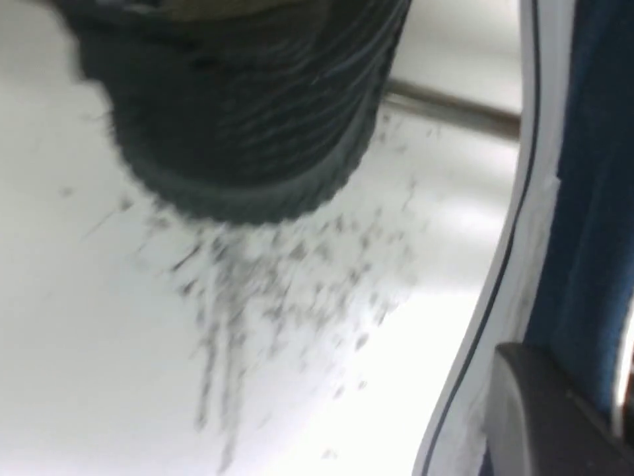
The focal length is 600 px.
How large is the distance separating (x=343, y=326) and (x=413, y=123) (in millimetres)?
104

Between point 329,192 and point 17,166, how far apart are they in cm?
17.9

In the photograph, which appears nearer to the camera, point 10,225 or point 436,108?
point 436,108

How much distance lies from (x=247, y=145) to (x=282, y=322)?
0.447ft

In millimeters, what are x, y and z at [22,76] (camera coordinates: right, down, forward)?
(-148, -81, 299)

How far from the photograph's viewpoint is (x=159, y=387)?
0.904 feet

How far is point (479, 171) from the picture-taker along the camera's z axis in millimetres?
289

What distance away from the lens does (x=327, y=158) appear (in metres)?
0.18

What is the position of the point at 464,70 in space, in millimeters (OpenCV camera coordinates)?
(72, -82, 297)

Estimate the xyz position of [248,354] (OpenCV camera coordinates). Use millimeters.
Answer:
(-32, 54, 277)

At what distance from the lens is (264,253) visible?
0.28m

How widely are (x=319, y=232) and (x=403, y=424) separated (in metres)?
0.10

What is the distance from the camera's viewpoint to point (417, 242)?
284mm

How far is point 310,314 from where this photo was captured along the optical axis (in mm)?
279

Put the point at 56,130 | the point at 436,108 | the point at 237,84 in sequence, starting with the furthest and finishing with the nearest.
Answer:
the point at 56,130
the point at 436,108
the point at 237,84

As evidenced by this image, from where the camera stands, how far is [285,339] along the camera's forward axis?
278mm

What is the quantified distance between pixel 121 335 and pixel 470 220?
0.568 feet

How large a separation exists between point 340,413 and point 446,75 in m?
0.17

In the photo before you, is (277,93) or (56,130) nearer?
(277,93)

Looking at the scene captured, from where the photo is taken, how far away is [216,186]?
17.4cm

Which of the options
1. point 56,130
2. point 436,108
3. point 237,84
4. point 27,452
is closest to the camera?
point 237,84

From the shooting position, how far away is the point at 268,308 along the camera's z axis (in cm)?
28.0

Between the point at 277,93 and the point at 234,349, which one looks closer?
the point at 277,93
